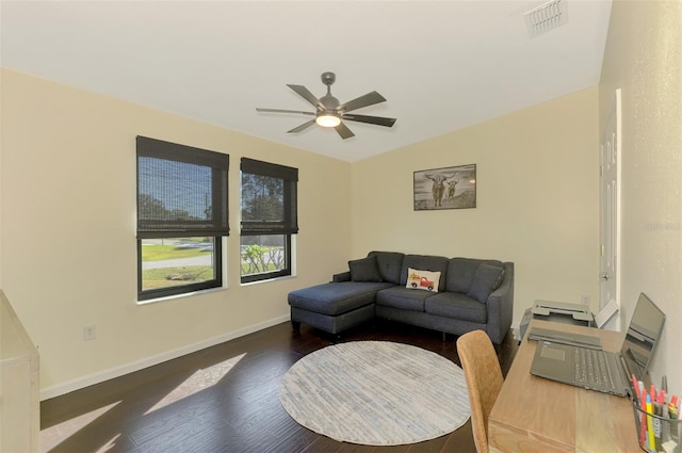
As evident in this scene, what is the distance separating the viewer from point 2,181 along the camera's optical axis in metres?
2.29

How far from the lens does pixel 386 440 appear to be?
198 centimetres

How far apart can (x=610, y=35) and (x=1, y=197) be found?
453 cm

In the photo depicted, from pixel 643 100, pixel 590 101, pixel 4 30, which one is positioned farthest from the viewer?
pixel 590 101

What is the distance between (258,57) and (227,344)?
2.91 meters

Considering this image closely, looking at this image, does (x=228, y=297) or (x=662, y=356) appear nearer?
(x=662, y=356)

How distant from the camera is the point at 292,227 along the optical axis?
14.6 ft

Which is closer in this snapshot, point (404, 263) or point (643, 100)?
point (643, 100)

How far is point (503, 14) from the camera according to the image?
2.12 m

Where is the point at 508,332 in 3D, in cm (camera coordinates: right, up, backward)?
(202, -127, -384)

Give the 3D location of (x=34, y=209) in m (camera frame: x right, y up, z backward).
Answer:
(-2.34, 0.13, -2.43)

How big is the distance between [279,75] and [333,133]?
158cm

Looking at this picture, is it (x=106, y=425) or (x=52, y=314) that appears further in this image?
(x=52, y=314)

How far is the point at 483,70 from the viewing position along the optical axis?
9.32 feet

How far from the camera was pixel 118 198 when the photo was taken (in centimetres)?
285

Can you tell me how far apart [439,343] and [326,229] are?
2344mm

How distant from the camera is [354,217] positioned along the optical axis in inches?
218

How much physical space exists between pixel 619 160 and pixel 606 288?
1.30 meters

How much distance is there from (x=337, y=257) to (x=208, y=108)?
117 inches

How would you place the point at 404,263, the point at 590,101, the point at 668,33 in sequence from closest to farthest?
the point at 668,33 < the point at 590,101 < the point at 404,263

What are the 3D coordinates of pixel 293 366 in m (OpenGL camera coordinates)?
(-0.45, -1.34, -3.04)

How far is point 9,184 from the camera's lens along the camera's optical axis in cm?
232

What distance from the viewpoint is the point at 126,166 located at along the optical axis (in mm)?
2900
